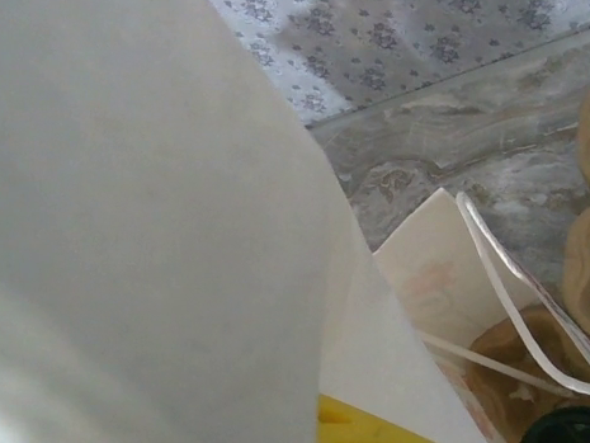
farthest of pixel x=407, y=59 and pixel x=569, y=264: Pixel x=407, y=59.
pixel x=517, y=26–pixel x=480, y=18 distance: 5 cm.
sensor-to-pixel x=452, y=170 distance: 63 cm.
pixel x=517, y=26 depth value: 62 cm.
